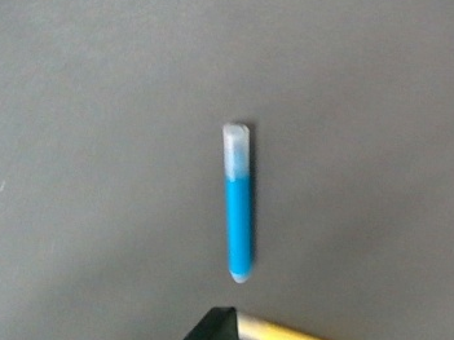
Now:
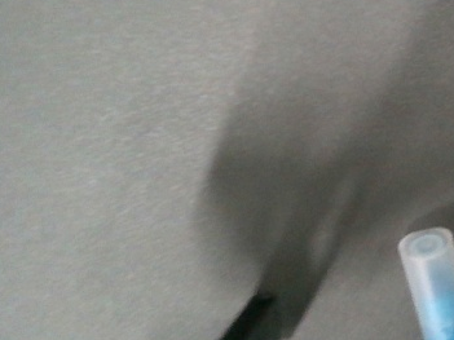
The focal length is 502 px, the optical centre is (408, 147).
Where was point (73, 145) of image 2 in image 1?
[83, 35]
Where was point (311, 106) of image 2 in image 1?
[196, 56]
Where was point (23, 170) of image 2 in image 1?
[56, 37]
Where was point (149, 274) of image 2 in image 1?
[100, 99]
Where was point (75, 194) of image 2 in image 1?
[77, 55]
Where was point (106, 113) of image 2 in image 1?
[104, 27]
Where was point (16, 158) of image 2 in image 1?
[54, 31]
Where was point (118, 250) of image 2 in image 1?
[89, 84]
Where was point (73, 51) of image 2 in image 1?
out of view
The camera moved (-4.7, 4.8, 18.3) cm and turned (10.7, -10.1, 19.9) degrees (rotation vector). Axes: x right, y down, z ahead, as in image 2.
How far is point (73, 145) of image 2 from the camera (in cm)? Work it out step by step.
Match in image 1: (83, 35)
Lens distortion: too large to triangulate
Estimated depth ≈ 12.6 cm
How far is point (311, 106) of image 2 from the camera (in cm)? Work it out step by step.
Match in image 1: (196, 56)
Lens distortion: small
With the camera's turn undone = (196, 56) rotated by (-10.7, 10.1, -19.9) degrees = (292, 209)
Shift in y = 209 − 106 = 103 px
Pixels from centre = 209 − 147 = 62 px
Depth = (focal length × move down − pixels from centre × move ahead) ÷ shift = (502 × 4.8 − 62 × 18.3) ÷ 103 = (2409.6 − 1134.6) ÷ 103 = 1275 ÷ 103 = 12.4 cm
